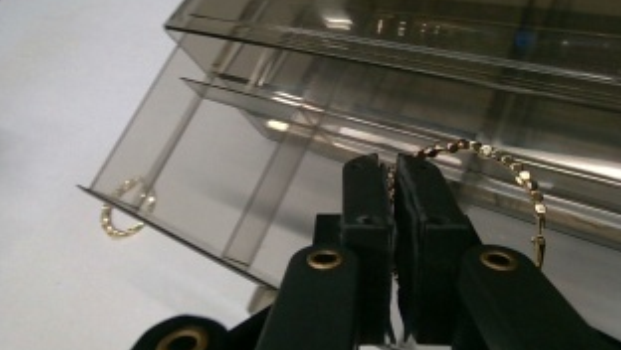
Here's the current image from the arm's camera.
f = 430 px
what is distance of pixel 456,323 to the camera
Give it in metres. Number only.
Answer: 0.076
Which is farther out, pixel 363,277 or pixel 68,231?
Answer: pixel 68,231
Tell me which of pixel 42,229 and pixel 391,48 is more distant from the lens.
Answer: pixel 42,229
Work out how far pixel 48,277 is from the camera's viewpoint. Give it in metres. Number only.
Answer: 0.317
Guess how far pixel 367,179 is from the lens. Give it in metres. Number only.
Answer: 0.099
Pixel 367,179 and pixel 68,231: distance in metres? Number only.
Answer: 0.301
